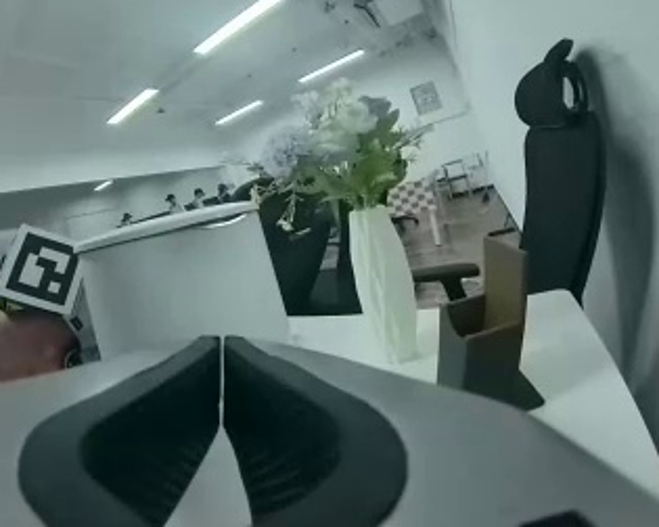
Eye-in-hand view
Question: please estimate depth for the surface at <360, 375>
[m]
Answer: 0.08

Question: what is distance of the surface at <507, 279> to the camera
[m]
Answer: 0.31

Question: Estimate how far from the lens the surface at <82, 9> is. [m]
Answer: 1.96

Question: What is the distance between the camera and the surface at <492, 28> (m)?
Answer: 1.36

Question: What distance separates the surface at <344, 300> from the camera (m)?
Answer: 1.56

Question: Camera-to-surface at <70, 105> range (m)?
Answer: 3.48

Question: Checking: how far is the surface at <423, 251> from my camera right now (m)?
Answer: 3.79

